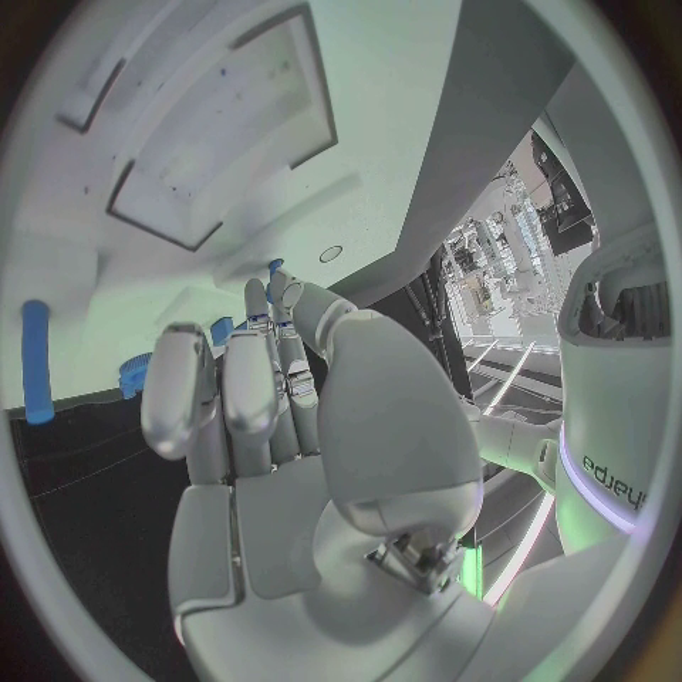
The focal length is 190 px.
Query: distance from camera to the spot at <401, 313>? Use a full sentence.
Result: Relative to the camera, the spot at <401, 313> sits at a depth of 26.4 inches.
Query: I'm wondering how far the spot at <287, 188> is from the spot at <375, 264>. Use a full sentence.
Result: The Euclidean distance from the spot at <375, 264> to the spot at <287, 188> measures 8.5 inches.
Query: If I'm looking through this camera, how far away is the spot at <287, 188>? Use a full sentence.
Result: The spot at <287, 188> sits 3.2 inches from the camera.
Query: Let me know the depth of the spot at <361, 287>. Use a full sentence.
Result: The distance between the camera and the spot at <361, 287> comes out to 14.4 inches.
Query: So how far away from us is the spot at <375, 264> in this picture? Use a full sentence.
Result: The spot at <375, 264> is at a depth of 11.0 inches.
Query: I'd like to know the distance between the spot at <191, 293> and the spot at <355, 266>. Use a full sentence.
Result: The direct distance between the spot at <191, 293> and the spot at <355, 266> works out to 7.3 inches.
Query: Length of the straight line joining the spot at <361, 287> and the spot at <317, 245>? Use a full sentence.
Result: The straight-line distance between the spot at <361, 287> and the spot at <317, 245> is 9.1 inches.
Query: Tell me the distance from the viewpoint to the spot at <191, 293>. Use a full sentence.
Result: As far as I can tell, the spot at <191, 293> is 4.5 inches from the camera.
